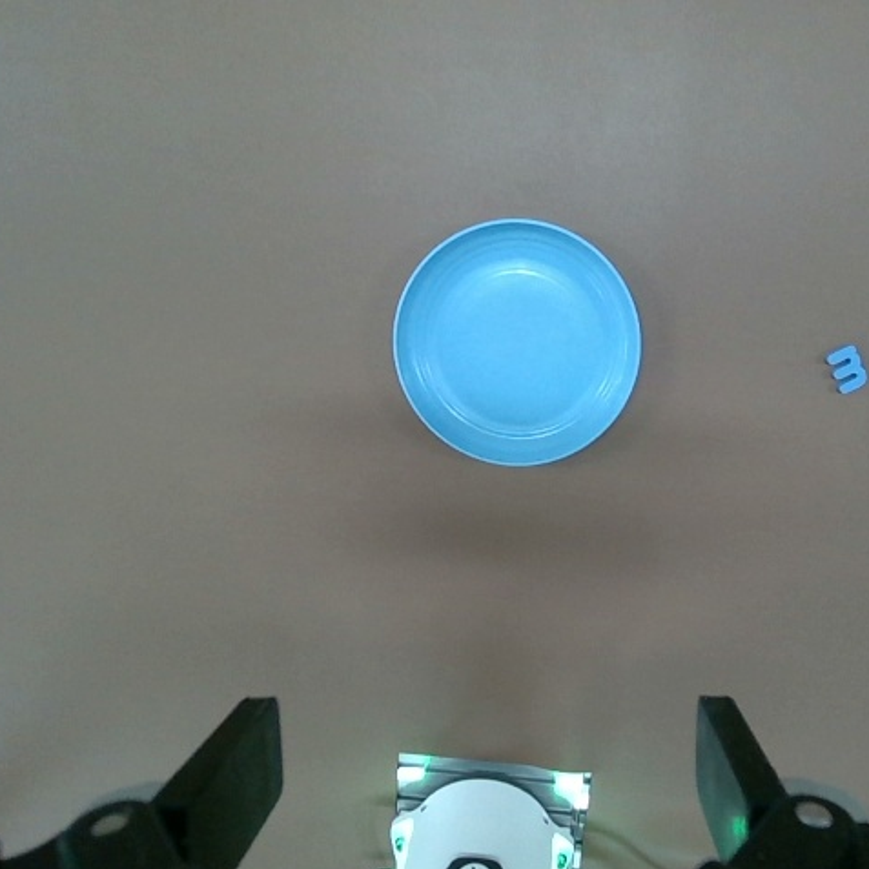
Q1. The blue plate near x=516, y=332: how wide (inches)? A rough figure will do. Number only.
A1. 8

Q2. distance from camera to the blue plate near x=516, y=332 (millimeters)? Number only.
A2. 581

